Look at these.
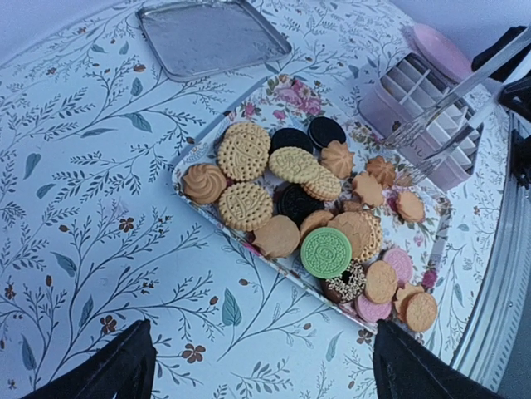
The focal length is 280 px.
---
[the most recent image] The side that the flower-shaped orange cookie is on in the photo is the right.
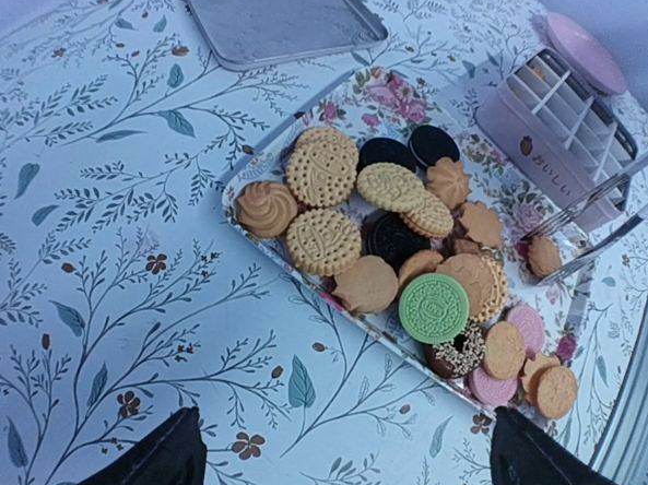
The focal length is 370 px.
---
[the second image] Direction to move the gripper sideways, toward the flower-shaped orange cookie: right.
